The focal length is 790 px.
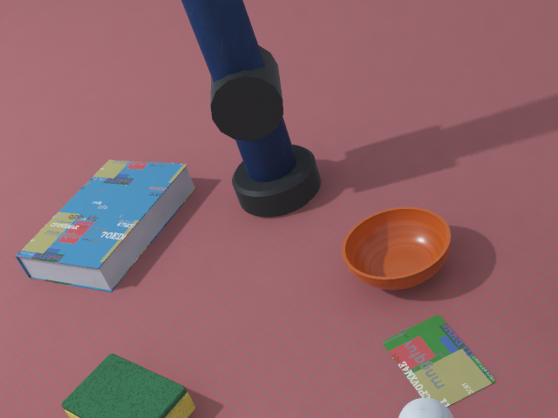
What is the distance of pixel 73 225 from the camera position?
0.864 metres

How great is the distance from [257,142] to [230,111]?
5.2 centimetres

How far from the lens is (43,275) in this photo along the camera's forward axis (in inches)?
33.55

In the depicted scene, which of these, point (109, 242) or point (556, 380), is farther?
point (109, 242)

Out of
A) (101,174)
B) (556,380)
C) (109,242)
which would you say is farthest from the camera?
(101,174)

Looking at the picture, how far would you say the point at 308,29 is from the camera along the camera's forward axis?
1187 millimetres

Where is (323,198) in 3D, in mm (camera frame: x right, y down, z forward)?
(47, -12, 834)

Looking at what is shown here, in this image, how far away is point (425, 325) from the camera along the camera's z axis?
652mm

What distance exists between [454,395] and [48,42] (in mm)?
1133

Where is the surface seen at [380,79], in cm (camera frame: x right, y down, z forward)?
(13.0, -16.5, 100.2)

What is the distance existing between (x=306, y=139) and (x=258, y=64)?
0.196 metres

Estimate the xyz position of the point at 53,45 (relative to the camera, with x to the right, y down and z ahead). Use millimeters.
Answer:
(-413, -300, 1440)

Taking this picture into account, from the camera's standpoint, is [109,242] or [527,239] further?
[109,242]

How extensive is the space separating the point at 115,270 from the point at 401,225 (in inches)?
11.71

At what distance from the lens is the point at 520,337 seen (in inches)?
24.25

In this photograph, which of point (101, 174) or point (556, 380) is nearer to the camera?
point (556, 380)

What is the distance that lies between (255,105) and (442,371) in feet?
1.011

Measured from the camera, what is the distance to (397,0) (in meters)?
1.180

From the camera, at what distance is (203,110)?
42.17 inches

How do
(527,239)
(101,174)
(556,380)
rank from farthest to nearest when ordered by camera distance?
(101,174), (527,239), (556,380)

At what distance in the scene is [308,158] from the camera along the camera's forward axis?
2.746ft

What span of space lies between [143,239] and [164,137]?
234 mm

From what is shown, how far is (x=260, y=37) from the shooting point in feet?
3.971
